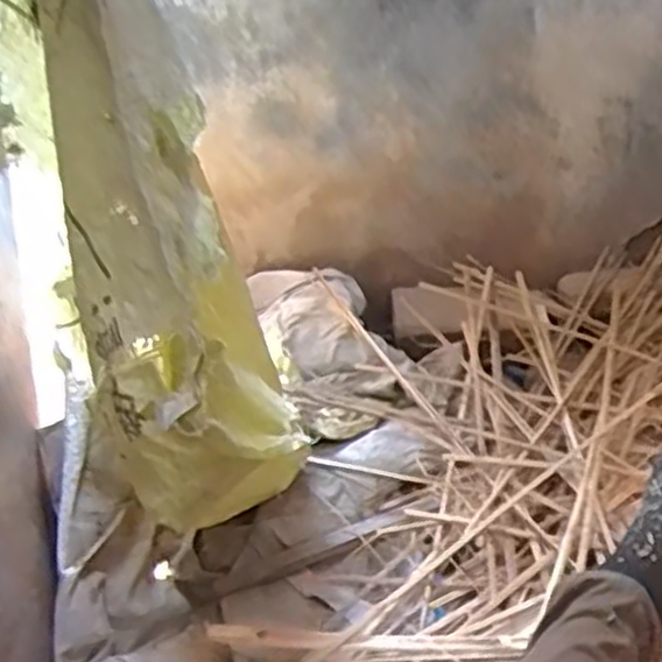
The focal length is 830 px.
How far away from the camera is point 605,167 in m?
1.510

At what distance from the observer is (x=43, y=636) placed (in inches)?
37.72

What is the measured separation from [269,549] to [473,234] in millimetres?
758

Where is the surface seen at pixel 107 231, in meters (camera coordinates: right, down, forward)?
(-0.196, -0.087, 0.745)

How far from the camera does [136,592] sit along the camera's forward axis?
39.92 inches

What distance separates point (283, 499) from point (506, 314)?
491mm

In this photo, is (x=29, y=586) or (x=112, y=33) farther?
(x=29, y=586)

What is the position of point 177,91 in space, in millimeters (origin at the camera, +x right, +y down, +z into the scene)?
(-117, -182, 651)

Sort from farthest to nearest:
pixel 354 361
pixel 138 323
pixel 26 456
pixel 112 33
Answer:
pixel 354 361 > pixel 26 456 > pixel 138 323 > pixel 112 33

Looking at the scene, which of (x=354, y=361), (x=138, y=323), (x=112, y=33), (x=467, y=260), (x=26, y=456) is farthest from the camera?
(x=467, y=260)

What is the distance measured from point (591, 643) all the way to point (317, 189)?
37.54 inches

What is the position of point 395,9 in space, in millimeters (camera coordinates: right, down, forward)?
(104, -507, 1346)

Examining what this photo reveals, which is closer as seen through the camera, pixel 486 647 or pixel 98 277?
pixel 98 277

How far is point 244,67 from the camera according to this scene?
4.427 feet

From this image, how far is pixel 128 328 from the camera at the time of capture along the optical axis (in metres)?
0.752

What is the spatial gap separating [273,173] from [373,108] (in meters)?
0.205

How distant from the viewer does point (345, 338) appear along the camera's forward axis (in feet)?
4.527

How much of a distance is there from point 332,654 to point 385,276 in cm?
87.2

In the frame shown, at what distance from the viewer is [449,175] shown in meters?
1.490

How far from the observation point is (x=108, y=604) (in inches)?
37.72

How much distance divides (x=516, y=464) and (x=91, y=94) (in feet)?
2.343

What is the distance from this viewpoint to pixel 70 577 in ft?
3.034

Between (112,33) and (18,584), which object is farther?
(18,584)
